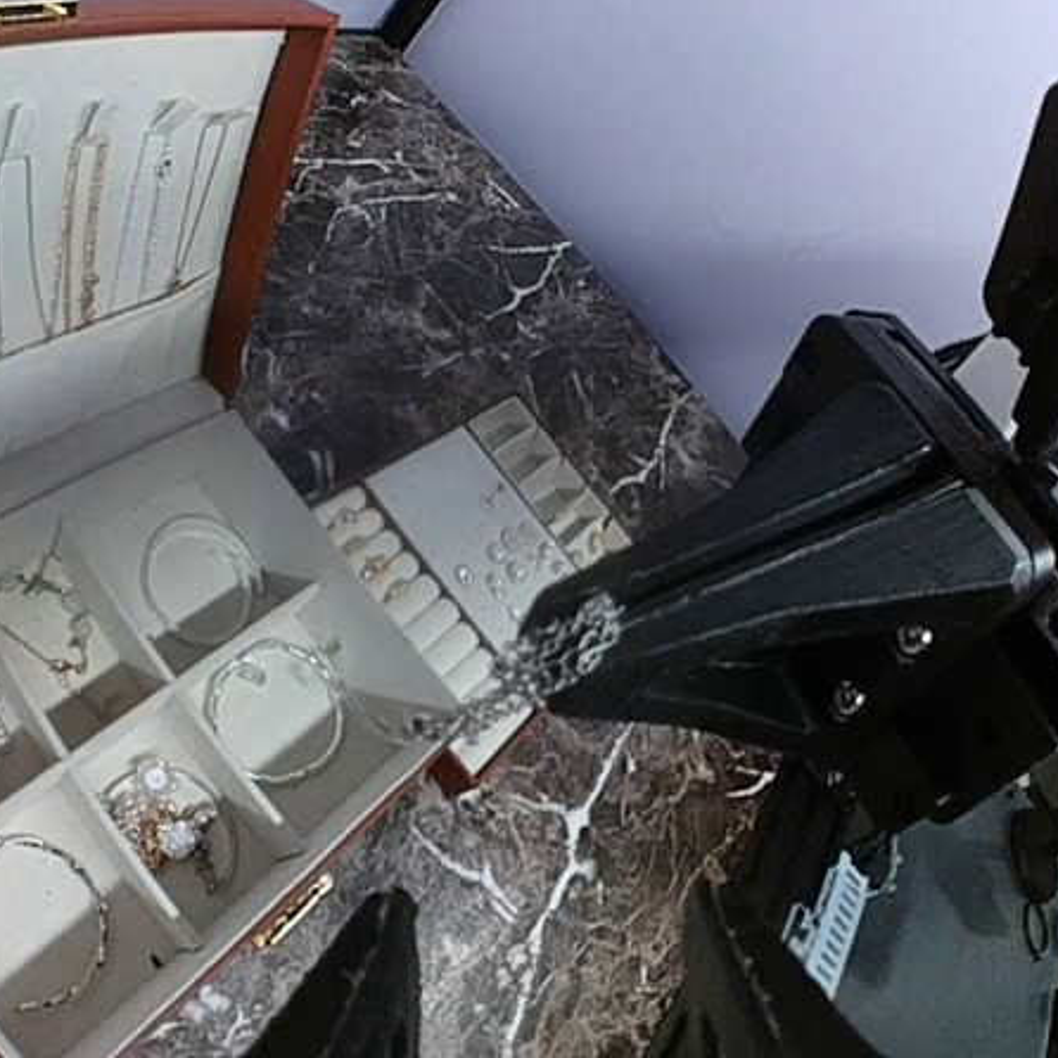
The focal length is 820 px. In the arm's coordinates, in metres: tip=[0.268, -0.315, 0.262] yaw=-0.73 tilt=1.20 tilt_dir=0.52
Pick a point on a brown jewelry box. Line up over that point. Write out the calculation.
Brown jewelry box: at (88, 150)
Where the gripper would land: (163, 963)
Gap right in the image ≈ -0.113 m
Gap up in the image ≈ 0.194 m
Image right, in the arm's axes = (cos(yaw), sin(yaw)) = (cos(-0.73), sin(-0.73)) = (0.745, -0.667)
Image up, in the arm's axes = (-sin(yaw), cos(yaw)) = (0.667, 0.745)
Move = gap right * image right + gap up * image up = -0.113 * (0.745, -0.667) + 0.194 * (0.667, 0.745) = (0.045, 0.220) m
Goal = tip + move = (0.268, -0.315) + (0.045, 0.220) = (0.313, -0.095) m
Distance to move = sqrt(0.045^2 + 0.220^2) = 0.225 m
Lined up before the move (within 0.02 m)? 0.225 >= 0.02, so no
